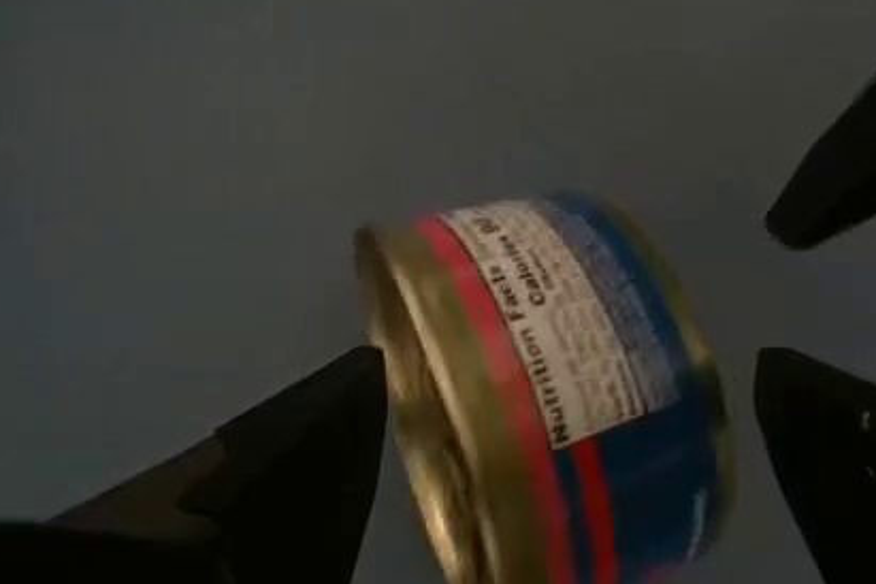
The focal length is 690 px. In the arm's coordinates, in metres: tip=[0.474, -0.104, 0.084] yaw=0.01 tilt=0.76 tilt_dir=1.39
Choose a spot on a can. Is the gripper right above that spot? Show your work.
Can: at (561, 420)
Where the gripper would land: (579, 381)
Gap right in the picture ≈ -0.005 m
Gap up in the picture ≈ -0.008 m
Picture right, in the arm's axes = (cos(yaw), sin(yaw)) = (cos(0.01), sin(0.01)) = (1.000, 0.010)
Picture up, in the arm's axes = (-sin(yaw), cos(yaw)) = (-0.010, 1.000)
Move = gap right × picture right + gap up × picture up = -0.005 × (1.000, 0.010) + (-0.008) × (-0.010, 1.000) = (-0.005, -0.008) m
Goal = tip + move = (0.474, -0.104) + (-0.005, -0.008) = (0.469, -0.112) m
Distance to move = √((-0.005)² + (-0.008)²) = 0.009 m
Lined up (within 0.02 m)? 0.009 < 0.02, so yes
